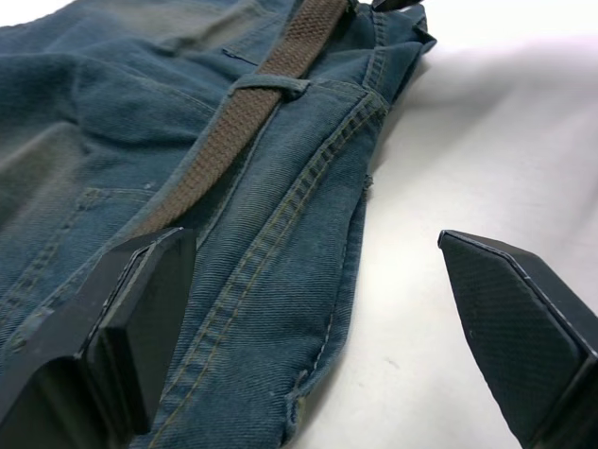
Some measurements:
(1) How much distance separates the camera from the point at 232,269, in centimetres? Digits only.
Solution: 16
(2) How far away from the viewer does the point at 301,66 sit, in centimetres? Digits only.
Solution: 22
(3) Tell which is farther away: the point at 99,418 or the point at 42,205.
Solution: point at 42,205
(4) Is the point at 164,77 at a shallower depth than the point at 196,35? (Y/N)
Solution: Y
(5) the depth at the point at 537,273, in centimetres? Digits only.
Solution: 7
